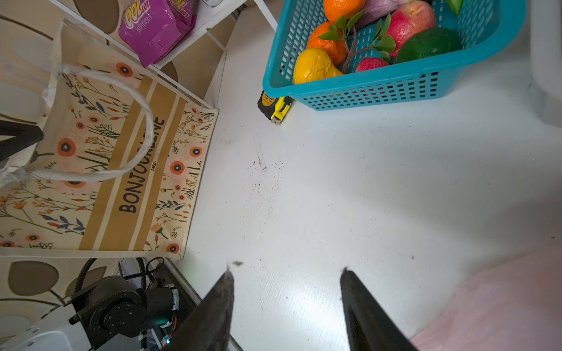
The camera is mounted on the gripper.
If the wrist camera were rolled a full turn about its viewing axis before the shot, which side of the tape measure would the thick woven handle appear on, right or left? Left.
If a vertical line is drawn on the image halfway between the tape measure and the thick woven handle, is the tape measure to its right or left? Right.
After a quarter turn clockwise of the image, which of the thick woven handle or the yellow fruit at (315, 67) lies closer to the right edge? The yellow fruit.
